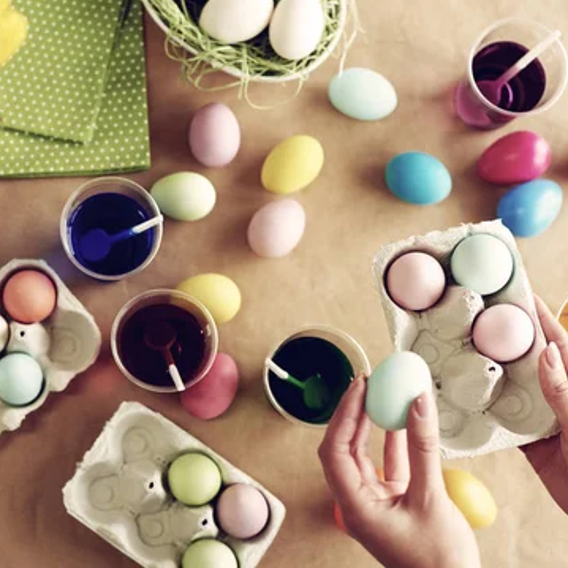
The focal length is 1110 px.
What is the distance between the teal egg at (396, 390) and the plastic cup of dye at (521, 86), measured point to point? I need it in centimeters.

31.4 cm

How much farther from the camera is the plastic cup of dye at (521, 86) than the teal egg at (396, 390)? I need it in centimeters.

16.1 cm

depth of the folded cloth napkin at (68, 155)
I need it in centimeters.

90.0 cm

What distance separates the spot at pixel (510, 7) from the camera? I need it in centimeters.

95.8 cm

